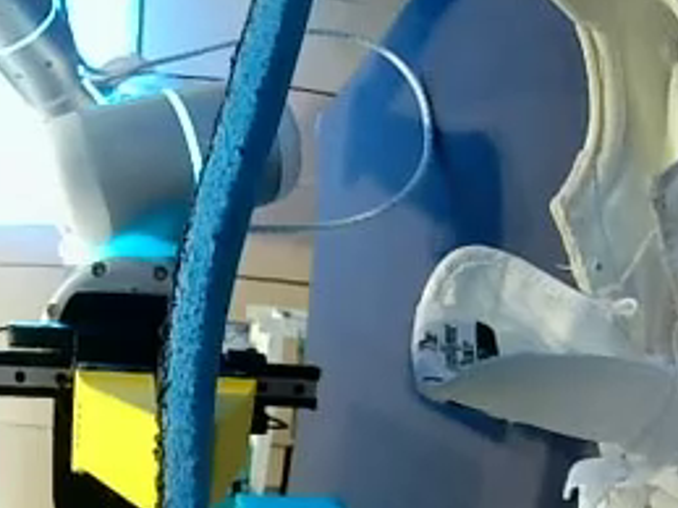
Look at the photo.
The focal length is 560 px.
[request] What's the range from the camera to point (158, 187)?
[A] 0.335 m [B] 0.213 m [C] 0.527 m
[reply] [A] 0.335 m
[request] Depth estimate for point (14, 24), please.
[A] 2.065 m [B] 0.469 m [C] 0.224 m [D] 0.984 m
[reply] [B] 0.469 m
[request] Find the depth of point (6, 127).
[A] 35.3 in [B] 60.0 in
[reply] [B] 60.0 in
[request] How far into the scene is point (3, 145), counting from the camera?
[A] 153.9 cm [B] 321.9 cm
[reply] [A] 153.9 cm
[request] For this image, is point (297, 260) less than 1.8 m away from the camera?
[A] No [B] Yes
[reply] [A] No
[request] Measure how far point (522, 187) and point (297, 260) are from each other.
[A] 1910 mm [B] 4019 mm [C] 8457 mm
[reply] [A] 1910 mm
